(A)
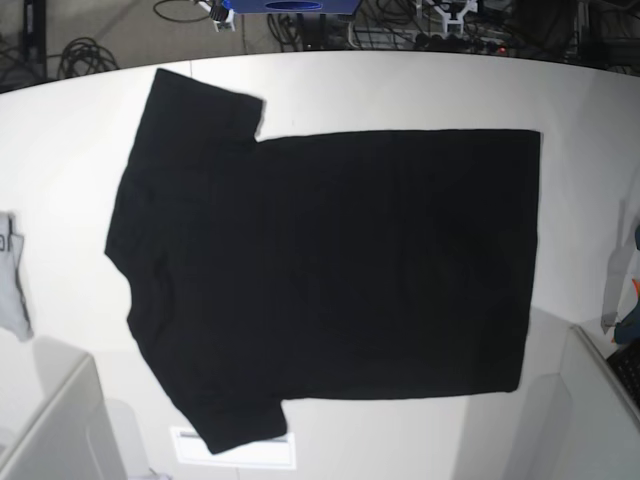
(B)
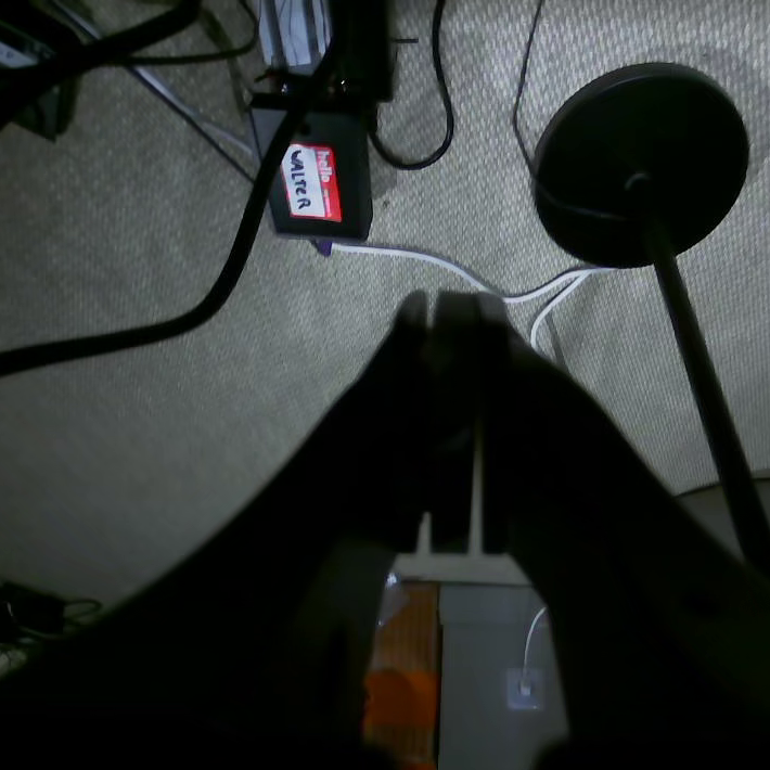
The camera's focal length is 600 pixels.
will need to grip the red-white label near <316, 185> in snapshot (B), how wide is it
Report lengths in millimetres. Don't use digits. Forty-eight millimetres
